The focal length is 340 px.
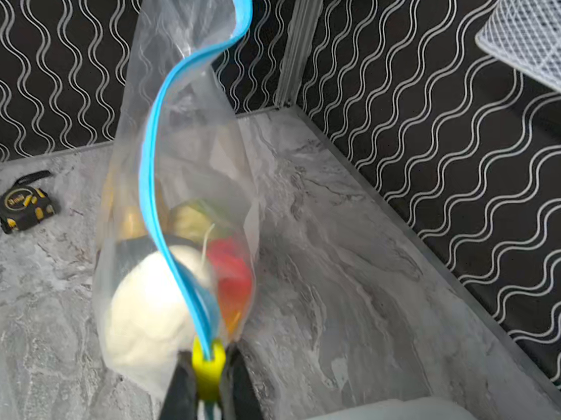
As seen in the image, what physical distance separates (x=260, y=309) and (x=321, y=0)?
1.835 ft

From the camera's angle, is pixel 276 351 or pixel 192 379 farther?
pixel 276 351

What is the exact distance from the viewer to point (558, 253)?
493 mm

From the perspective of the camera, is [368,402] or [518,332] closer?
[368,402]

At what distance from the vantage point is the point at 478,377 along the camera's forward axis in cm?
49.0

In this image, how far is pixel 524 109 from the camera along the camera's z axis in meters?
0.476

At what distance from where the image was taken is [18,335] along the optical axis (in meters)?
0.365

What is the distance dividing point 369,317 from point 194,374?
0.447 m

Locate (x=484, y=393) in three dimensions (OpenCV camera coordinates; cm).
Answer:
(22.9, 19.8, 48.1)

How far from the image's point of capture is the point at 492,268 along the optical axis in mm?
561

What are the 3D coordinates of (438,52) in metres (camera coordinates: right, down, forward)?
(0.221, -0.217, 0.533)

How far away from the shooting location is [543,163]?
47.9 centimetres

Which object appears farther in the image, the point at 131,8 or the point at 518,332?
the point at 518,332

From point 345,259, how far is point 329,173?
0.174 metres

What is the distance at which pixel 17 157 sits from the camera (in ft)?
1.839

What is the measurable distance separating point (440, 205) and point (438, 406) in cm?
32.2

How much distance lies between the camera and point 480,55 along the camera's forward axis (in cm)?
49.3
